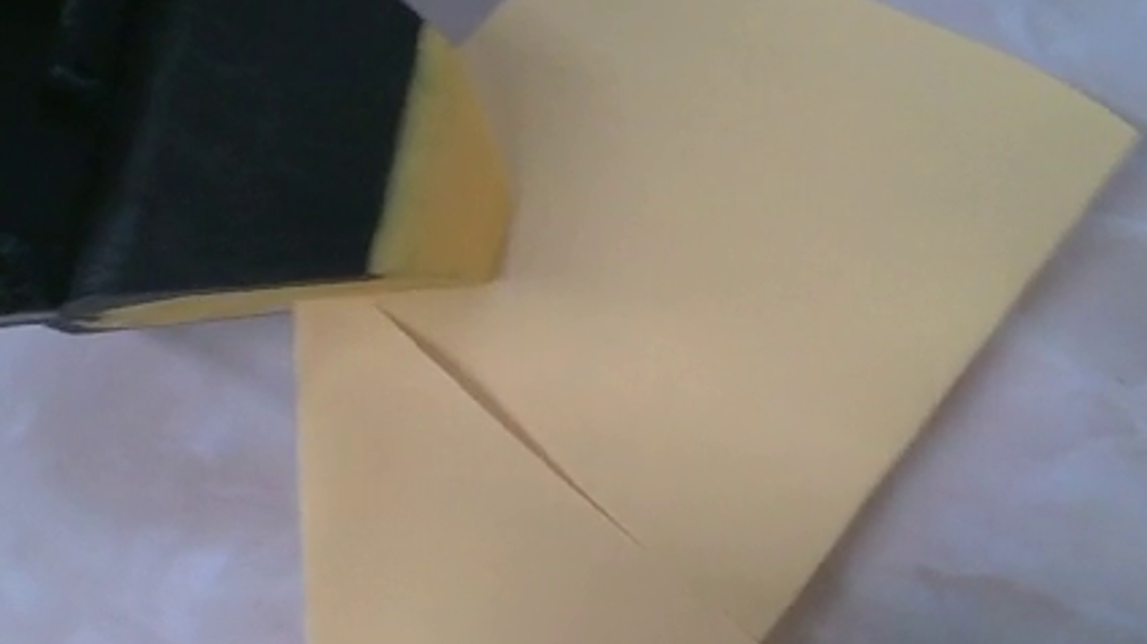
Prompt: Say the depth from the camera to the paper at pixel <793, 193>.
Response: about 17.6 centimeters

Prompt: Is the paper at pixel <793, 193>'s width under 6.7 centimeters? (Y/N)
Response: N

